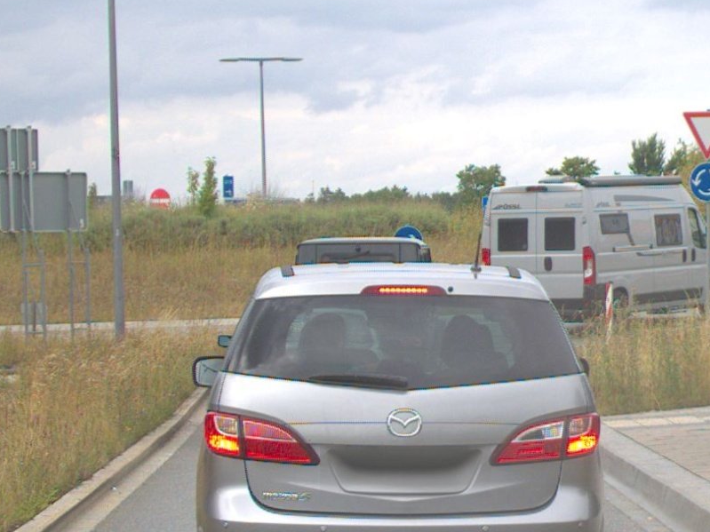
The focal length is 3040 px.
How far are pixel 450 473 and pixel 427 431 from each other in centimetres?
26

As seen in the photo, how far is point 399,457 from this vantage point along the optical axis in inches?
480

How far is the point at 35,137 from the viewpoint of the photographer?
150ft

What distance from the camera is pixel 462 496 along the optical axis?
12.2 metres

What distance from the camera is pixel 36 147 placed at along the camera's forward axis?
150 ft

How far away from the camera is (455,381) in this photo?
12.4 meters

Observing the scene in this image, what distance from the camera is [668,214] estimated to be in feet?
165

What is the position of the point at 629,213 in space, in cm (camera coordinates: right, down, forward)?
(442, -84, 4894)

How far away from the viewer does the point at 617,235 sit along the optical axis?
4841 centimetres

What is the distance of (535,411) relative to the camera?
12.2 metres

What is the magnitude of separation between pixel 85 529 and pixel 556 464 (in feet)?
22.5

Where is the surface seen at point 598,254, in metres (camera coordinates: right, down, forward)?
(3.89, -0.18, 48.58)

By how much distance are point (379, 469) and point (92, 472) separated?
390 inches

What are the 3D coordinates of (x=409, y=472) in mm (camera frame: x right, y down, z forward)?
(221, 833, 12326)

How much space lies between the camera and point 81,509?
63.6 feet

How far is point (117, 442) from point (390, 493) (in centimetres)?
1176

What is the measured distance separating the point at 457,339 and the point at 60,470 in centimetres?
841
